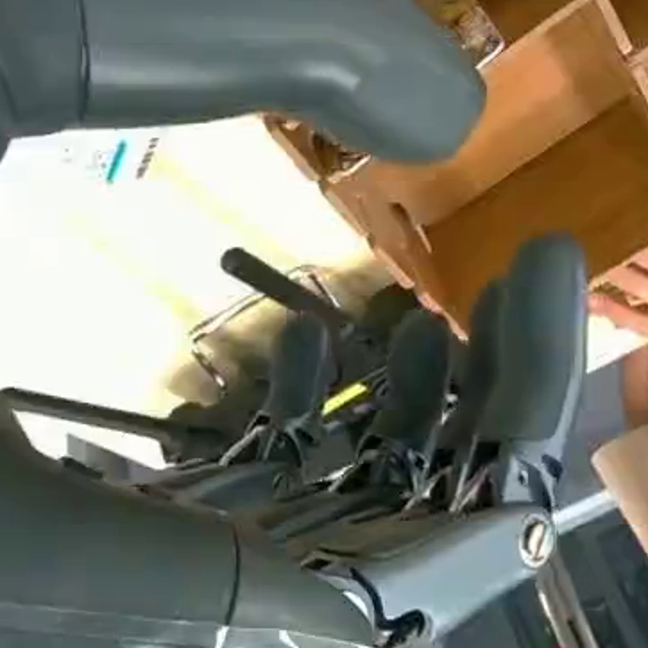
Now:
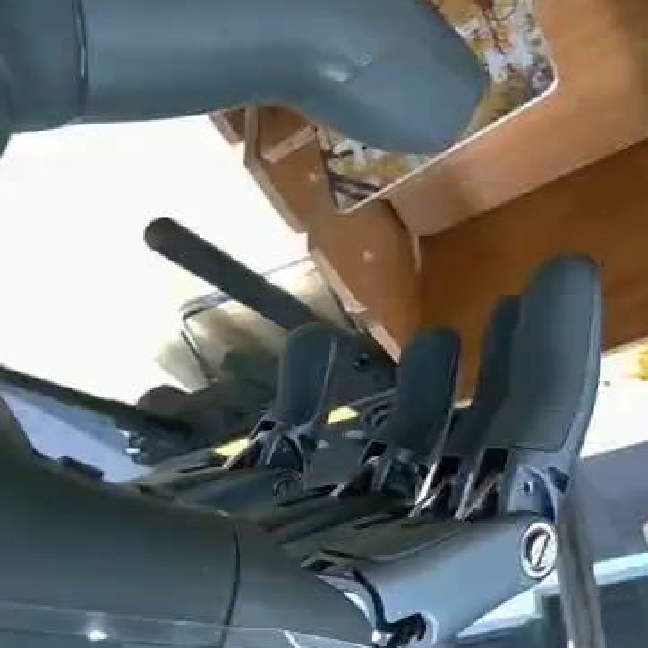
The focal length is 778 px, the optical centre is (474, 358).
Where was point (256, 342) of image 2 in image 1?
[252, 352]
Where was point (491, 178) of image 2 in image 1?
[472, 174]
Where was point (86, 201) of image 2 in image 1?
[108, 255]
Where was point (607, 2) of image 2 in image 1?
[545, 36]
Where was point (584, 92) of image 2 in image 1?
[535, 99]
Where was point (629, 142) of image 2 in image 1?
[570, 130]
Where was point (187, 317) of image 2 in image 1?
[196, 340]
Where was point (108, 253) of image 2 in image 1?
[125, 297]
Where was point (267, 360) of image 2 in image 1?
[270, 365]
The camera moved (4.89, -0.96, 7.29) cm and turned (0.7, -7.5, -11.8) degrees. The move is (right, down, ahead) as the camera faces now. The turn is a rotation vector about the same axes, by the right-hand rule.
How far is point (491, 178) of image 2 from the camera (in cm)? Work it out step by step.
Same point in image 1: (472, 174)
Lens distortion: small
Without the rotation = (472, 174) rotated by (-0.7, 7.5, 11.8) degrees = (611, 196)
Shift in x = 611 - 491 = 120 px
Pixels from centre = 611 - 474 = 137 px
Depth = (focal length · move right - pixels from centre · move ahead) / shift = (778 · 4.89 - 137 · 7.29) / 120 = (3804.42 - 998.73) / 120 = 2805.69 / 120 = 23.4 cm
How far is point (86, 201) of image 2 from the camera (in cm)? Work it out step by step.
Same point in image 1: (108, 255)
Lens distortion: small
Without the rotation = (108, 255) rotated by (-0.7, 7.5, 11.8) degrees = (252, 210)
Shift in x = 252 - 86 = 166 px
Pixels from centre = 252 - 474 = -222 px
Depth = (focal length · move right - pixels from centre · move ahead) / shift = (778 · 4.89 - (-222) · 7.29) / 166 = (3804.42 - (-1618.38)) / 166 = 5422.8 / 166 = 32.7 cm
